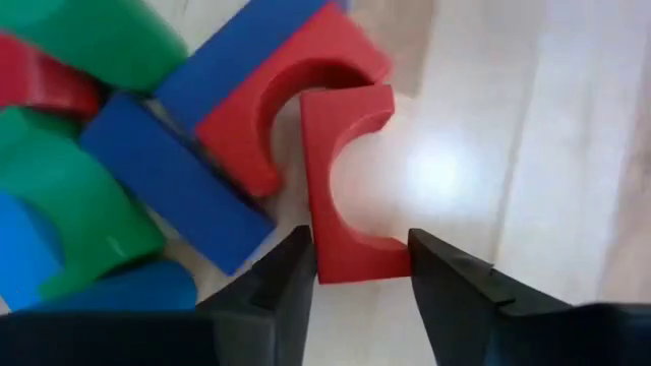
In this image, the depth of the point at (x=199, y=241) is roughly 12 centimeters.
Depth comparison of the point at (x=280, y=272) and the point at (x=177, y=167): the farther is the point at (x=177, y=167).
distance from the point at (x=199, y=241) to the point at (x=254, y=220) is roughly 2 centimeters
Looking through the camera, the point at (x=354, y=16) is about 13 centimeters away.
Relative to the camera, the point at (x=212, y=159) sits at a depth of 13 centimeters.
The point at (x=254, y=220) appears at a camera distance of 12 centimeters.
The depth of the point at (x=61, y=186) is 12 centimeters.
